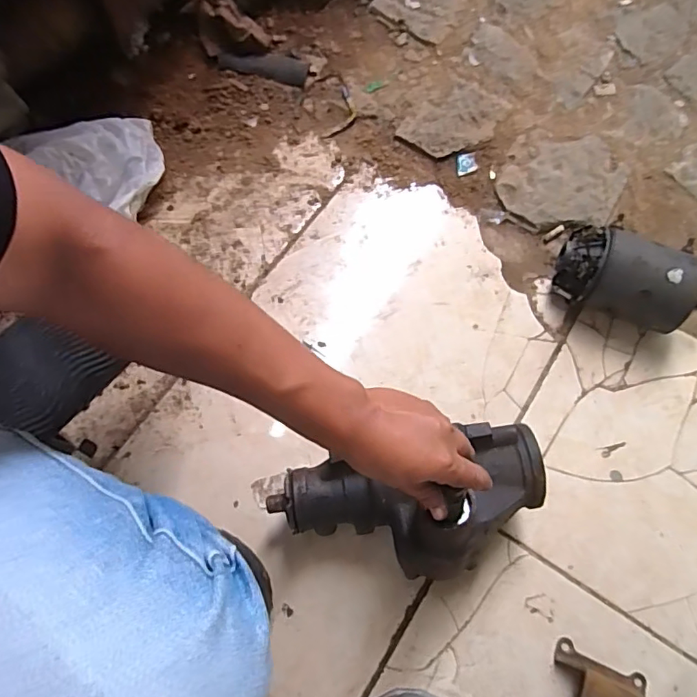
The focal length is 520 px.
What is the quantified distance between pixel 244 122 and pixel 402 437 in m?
0.612

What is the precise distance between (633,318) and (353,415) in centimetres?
48.2

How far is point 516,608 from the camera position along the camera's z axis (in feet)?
1.939

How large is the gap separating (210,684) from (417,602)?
43.4 centimetres

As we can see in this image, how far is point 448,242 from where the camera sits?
0.750m

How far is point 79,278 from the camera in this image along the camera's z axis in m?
0.279

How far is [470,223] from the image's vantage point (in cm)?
76.0

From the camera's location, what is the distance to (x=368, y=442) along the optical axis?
0.373m

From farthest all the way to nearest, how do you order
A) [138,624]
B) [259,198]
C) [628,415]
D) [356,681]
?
[259,198] → [628,415] → [356,681] → [138,624]

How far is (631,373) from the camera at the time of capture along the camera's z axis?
2.255 feet

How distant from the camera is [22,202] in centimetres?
24.7

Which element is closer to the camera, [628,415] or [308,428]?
[308,428]

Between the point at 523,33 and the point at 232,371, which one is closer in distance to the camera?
the point at 232,371

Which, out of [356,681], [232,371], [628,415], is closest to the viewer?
[232,371]

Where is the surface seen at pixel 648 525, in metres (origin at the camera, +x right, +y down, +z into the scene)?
(0.375, 0.221, 0.615)

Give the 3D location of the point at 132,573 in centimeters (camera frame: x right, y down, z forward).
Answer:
(-9.5, 10.0, 24.0)

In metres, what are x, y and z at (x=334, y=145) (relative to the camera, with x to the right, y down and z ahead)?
(-0.019, -0.309, 0.797)

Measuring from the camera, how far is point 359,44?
825 mm

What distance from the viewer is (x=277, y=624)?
58.6 centimetres

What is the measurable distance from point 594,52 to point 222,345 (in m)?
0.847

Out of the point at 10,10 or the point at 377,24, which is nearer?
the point at 10,10

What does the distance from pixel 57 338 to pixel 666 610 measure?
0.716 metres

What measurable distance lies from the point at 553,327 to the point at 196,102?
0.614m
